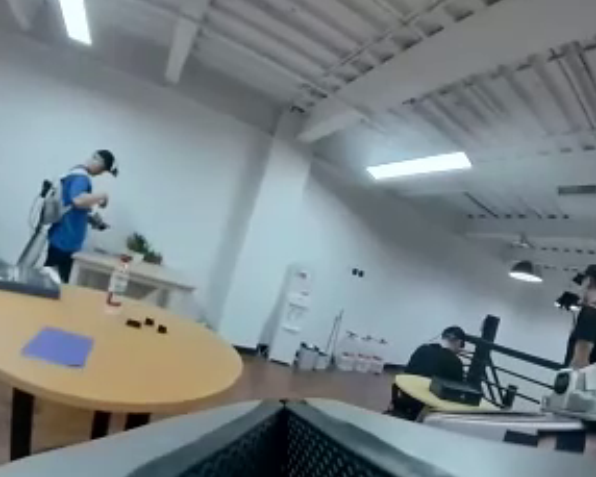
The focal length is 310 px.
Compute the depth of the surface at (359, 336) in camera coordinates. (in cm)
442.8 cm
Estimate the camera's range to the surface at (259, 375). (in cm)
312.6 cm
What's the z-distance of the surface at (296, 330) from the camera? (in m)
3.774 m
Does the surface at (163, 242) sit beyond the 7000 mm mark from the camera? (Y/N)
N
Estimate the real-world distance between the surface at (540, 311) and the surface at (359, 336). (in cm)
398.1 cm
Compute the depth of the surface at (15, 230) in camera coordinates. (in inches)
98.5 in
